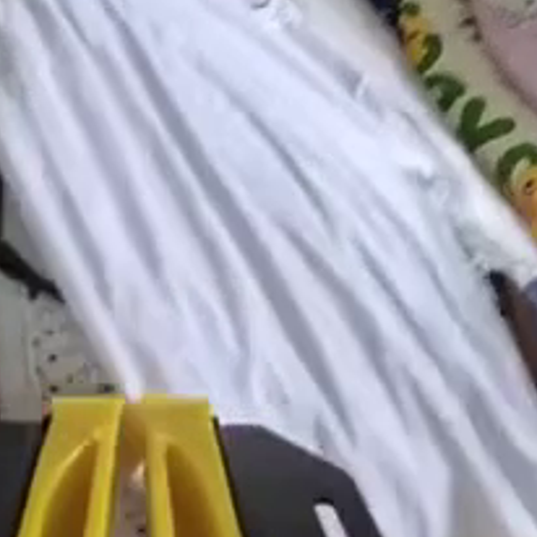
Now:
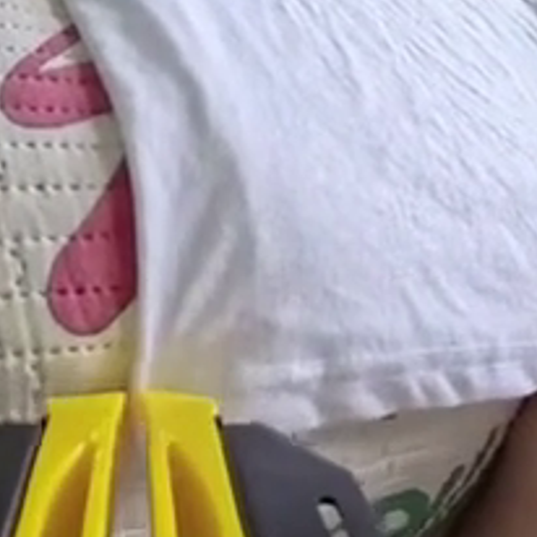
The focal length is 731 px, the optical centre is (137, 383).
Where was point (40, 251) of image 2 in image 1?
out of view
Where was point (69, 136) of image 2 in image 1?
out of view
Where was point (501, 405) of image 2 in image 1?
out of view
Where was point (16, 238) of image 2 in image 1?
out of view
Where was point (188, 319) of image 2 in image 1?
out of view
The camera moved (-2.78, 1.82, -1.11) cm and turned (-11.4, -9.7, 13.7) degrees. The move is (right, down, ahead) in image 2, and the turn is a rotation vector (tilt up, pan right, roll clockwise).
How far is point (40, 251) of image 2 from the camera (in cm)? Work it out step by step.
Match in image 1: out of view, so can't triangulate
Estimated depth ≈ 17.9 cm
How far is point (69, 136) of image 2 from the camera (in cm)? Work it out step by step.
Match in image 1: out of view, so can't triangulate
Estimated depth ≈ 19.4 cm
